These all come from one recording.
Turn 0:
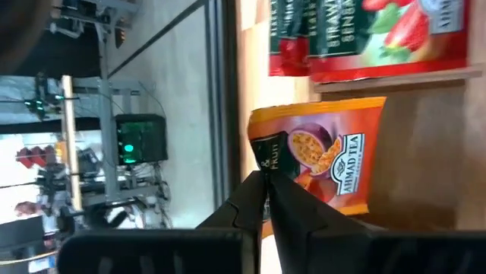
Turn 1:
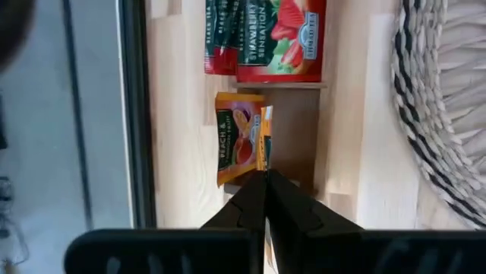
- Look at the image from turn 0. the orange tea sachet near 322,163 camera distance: 11.6 cm
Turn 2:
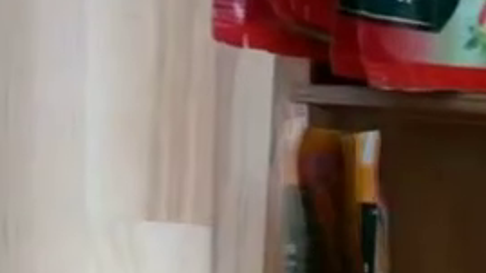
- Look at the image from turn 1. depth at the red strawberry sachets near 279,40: 17.7 cm
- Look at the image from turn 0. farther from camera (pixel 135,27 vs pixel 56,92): Pixel 135,27
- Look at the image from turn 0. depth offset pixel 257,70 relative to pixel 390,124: 9.8 cm
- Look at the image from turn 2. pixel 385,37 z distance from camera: 11.3 cm
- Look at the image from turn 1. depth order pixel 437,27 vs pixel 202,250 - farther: Pixel 437,27
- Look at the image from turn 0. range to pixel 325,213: 6.6 cm
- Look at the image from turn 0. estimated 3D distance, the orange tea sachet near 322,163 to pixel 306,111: 2.6 cm
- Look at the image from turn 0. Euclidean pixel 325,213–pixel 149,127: 281.4 cm
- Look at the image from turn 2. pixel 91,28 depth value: 20.2 cm
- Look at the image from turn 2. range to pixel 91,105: 20.1 cm
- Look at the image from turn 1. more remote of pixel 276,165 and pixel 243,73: Pixel 276,165
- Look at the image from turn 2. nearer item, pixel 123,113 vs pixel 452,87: Pixel 452,87
